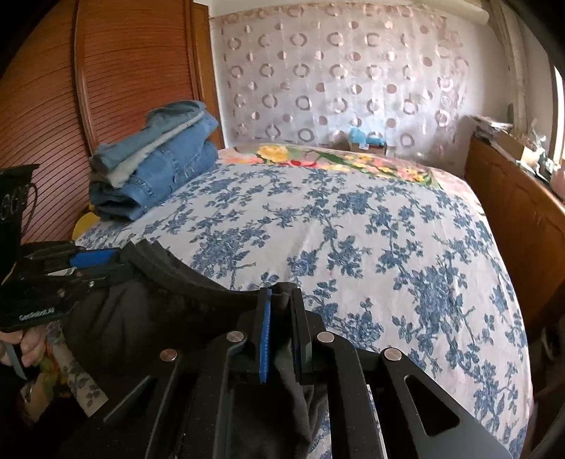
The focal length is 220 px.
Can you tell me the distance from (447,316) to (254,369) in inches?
7.45

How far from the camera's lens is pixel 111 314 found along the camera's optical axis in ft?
0.54

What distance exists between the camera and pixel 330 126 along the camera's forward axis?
1.72m

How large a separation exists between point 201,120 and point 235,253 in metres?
0.32

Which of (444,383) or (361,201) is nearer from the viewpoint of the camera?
(444,383)

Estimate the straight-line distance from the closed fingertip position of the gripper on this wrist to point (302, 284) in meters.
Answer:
0.08

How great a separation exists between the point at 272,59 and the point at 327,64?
1.583 feet

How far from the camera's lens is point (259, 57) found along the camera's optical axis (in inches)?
57.07

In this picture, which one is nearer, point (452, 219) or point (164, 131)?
point (452, 219)

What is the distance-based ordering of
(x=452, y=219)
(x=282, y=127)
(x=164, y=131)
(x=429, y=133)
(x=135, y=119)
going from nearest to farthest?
(x=452, y=219)
(x=164, y=131)
(x=135, y=119)
(x=429, y=133)
(x=282, y=127)

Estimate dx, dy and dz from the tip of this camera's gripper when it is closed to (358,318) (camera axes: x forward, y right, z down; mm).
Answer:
(44, 66, 23)

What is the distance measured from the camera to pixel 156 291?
7.31 inches

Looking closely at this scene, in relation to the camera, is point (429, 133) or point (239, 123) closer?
point (429, 133)

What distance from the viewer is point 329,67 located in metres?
1.37

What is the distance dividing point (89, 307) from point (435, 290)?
0.35 metres

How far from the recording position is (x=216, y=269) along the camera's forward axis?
23.4 centimetres

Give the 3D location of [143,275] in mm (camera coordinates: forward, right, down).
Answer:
(196, -135, 28)

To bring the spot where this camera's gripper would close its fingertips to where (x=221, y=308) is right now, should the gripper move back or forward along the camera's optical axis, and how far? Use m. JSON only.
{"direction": "forward", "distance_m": 0.039}

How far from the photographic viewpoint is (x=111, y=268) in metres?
0.18

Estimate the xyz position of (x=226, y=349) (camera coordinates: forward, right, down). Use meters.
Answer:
(0.071, -0.018, 0.035)

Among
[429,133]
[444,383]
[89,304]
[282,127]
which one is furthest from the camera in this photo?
[282,127]

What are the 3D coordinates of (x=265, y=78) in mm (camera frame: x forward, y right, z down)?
(1580, -113, -1500)

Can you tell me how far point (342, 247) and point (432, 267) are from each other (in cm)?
10.7

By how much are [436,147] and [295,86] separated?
1333mm

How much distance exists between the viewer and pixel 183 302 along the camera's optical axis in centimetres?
18.0

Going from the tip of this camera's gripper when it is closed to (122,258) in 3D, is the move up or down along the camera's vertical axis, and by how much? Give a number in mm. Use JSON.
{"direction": "up", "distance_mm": 24}

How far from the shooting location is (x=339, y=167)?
3.423 ft
